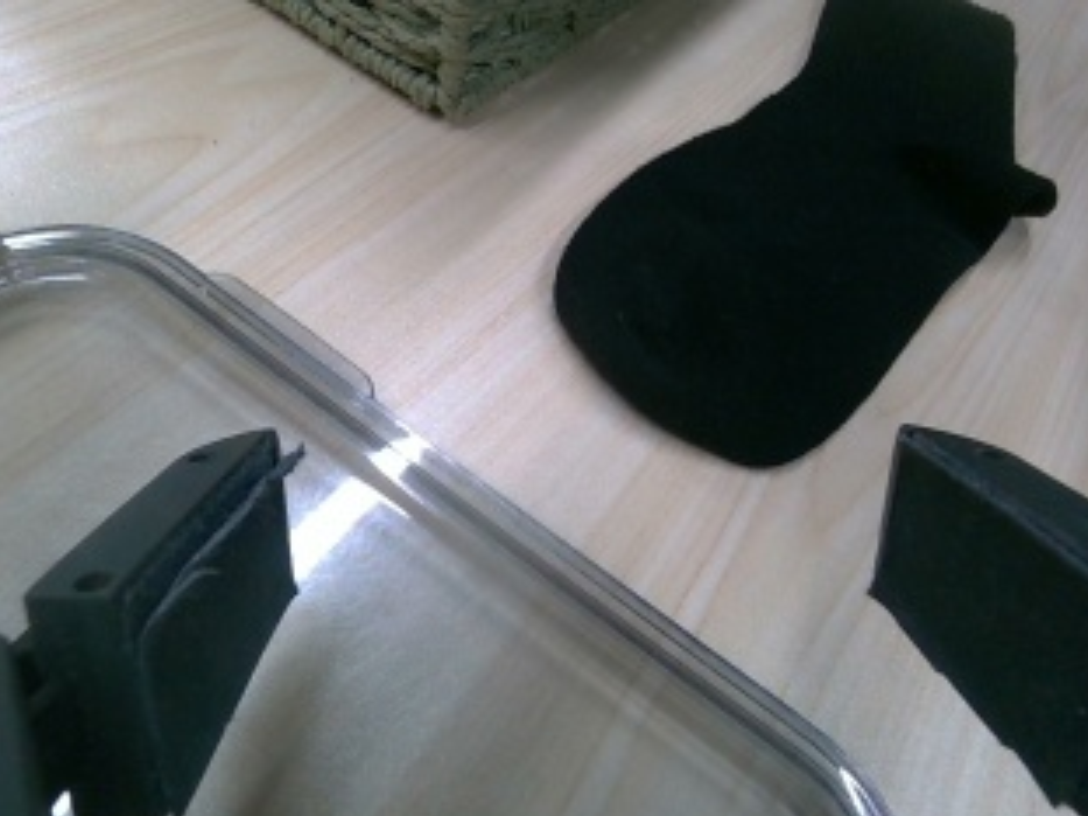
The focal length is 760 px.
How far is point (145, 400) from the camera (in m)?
0.140
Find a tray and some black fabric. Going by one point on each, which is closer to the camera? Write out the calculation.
Tray: pixel (481, 702), depth ≈ 12.4 cm
Black fabric: pixel (760, 267), depth ≈ 19.3 cm
Compare the depths: 12.4 < 19.3
Closer to the camera: tray
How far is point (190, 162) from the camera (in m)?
0.175
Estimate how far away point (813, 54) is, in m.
0.257
